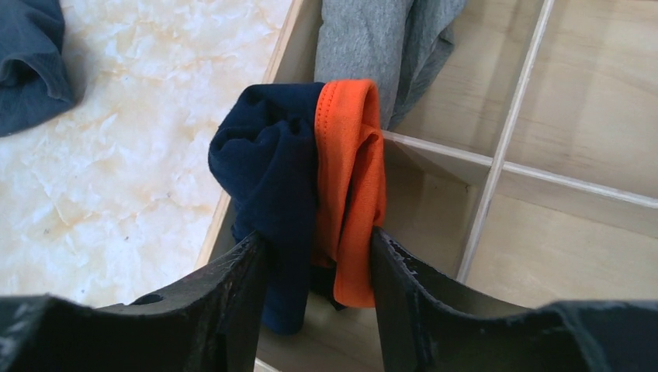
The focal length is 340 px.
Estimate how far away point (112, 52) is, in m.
0.280
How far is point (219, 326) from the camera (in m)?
0.074
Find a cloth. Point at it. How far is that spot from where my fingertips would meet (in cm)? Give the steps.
Where the fingertips would meet: at (320, 234), depth ≈ 14.9 cm
Cloth: at (385, 39), depth ≈ 14.2 cm
Ahead = object depth − fingertip depth = 14.2 − 14.9 = -0.7 cm
Right of the fingertips ≈ 2.8 cm
Down from the fingertips ≈ -8.4 cm
Straight-line distance = √(ahead² + right² + down²) = √((-0.7)² + 2.8² + (-8.4)²) = 8.9 cm
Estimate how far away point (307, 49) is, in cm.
17.7
